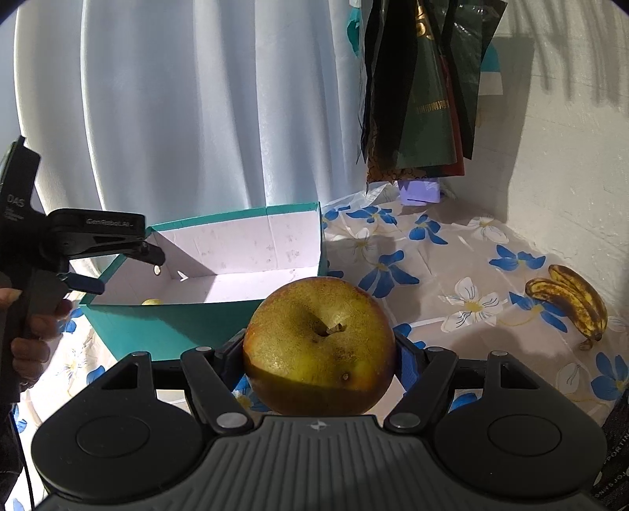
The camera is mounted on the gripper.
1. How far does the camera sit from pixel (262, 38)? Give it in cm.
42.3 cm.
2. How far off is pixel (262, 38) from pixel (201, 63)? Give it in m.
0.123 m.
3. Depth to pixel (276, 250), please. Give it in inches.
17.8 in.
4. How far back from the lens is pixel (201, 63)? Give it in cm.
41.6 cm.
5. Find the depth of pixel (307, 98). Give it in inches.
20.1 in.
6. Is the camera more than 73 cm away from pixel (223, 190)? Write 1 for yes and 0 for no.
0
